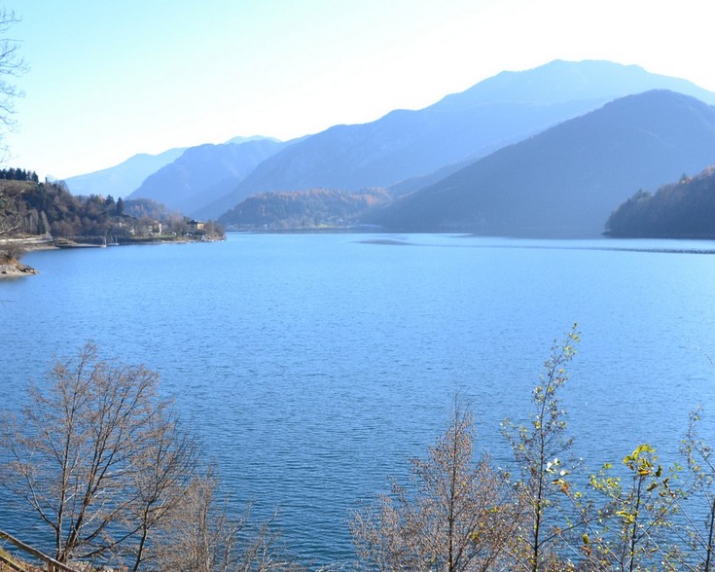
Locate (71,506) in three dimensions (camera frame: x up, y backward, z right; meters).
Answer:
(-8.79, -26.17, -11.40)

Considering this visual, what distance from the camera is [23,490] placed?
26951 millimetres

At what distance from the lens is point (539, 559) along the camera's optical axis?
47.4 feet

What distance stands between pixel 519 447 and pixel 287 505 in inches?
584

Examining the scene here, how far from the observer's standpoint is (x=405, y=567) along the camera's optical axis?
714 inches

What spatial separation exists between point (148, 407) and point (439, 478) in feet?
45.3

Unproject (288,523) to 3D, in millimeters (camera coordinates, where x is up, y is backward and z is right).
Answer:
(-9163, -25579, -2672)

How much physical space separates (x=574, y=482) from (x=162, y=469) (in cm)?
1635

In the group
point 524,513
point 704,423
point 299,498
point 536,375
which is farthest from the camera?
point 536,375

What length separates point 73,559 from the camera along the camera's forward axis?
74.1ft

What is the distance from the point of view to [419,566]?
57.6 feet

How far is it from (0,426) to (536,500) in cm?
2944

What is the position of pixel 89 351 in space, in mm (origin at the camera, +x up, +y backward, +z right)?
(-4730, -47097, -19226)

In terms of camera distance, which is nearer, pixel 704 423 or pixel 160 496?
pixel 160 496

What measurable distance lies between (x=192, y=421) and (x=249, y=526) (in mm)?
11940

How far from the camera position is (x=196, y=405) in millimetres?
39129

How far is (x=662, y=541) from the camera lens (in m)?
21.0

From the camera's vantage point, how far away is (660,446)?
32024 millimetres

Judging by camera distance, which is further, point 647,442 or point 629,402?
point 629,402

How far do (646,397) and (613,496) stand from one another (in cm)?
3303

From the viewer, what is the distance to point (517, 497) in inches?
733

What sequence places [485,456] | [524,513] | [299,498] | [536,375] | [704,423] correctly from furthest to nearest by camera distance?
[536,375]
[704,423]
[299,498]
[485,456]
[524,513]
